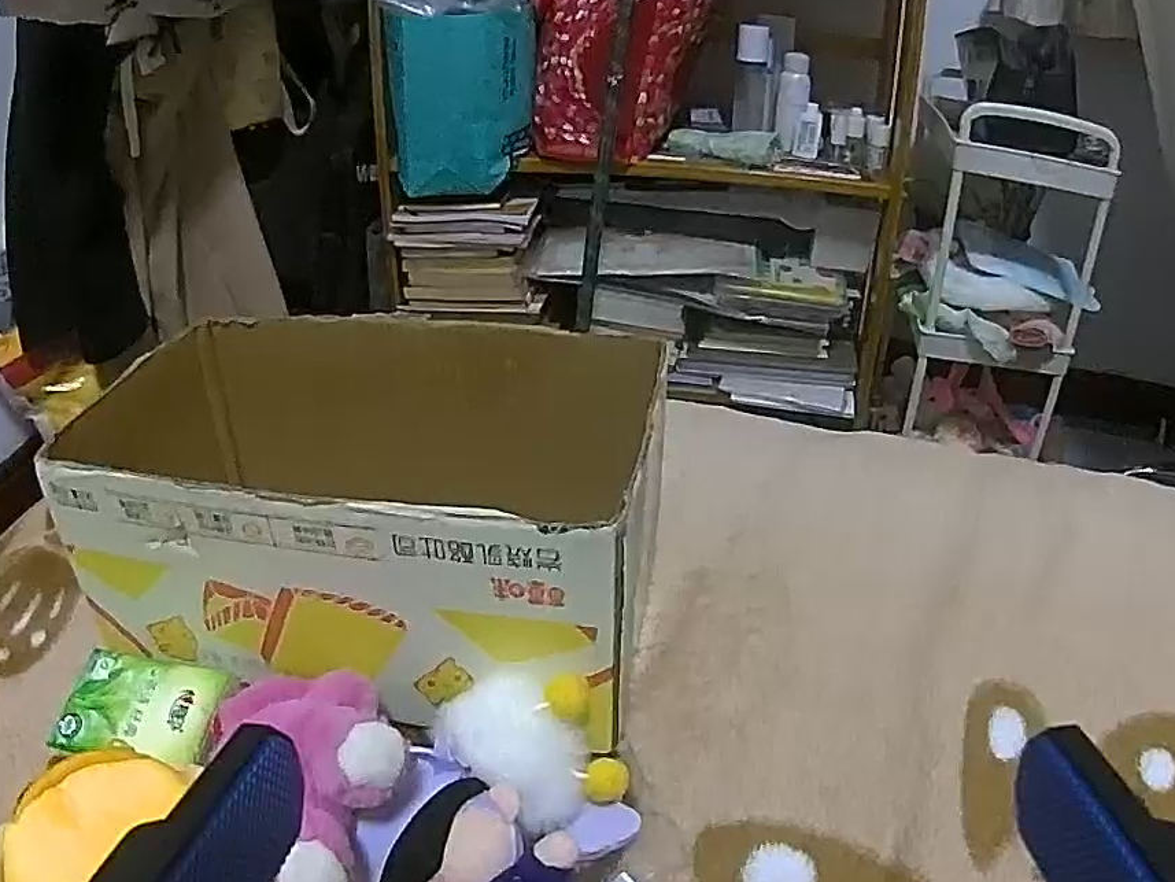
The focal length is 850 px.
If the open cardboard box located at (x=377, y=523) stays put, which way does the yellow plush located at (x=95, y=819) go to reach it, right or left?

right

For the green tissue pack, the stationary target, which direction must the open cardboard box located at (x=377, y=523) be moved horizontally in the image?

left

Considering only the vertical axis of the image, is the open cardboard box located at (x=377, y=523) down or up from the yellow plush located at (x=95, y=819)?

up

